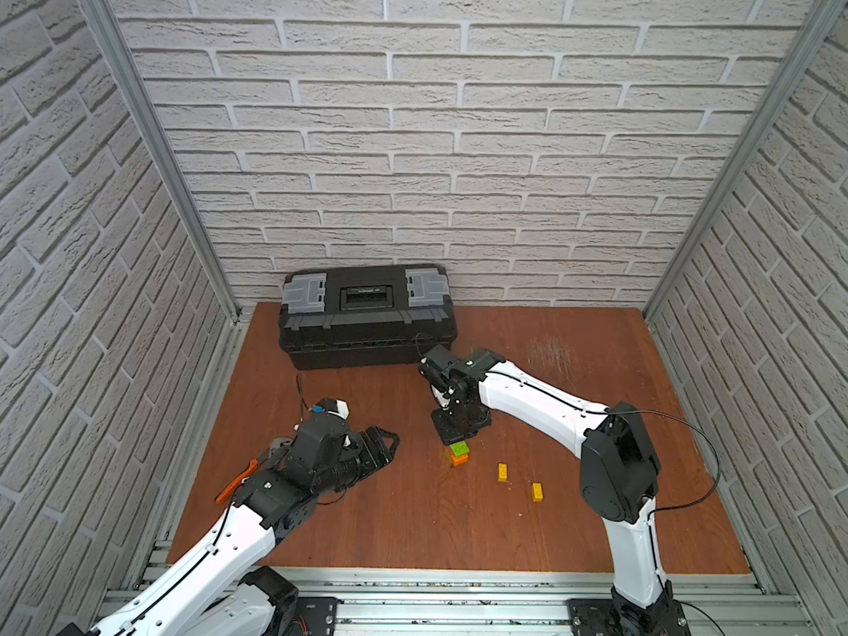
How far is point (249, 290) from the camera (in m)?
1.22
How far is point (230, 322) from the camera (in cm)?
126.2
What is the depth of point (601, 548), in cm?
83.9
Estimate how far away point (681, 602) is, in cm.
77.6
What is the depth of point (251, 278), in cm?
118.6
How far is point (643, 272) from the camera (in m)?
1.17
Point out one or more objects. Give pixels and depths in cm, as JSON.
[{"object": "black plastic toolbox", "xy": [386, 313], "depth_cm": 98.3}]
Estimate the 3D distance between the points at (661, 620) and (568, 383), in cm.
52.6
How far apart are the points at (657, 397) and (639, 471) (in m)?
0.60
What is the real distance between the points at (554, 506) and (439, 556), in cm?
26.0
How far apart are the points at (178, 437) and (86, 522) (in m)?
0.30
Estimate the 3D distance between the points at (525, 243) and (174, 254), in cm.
82.7
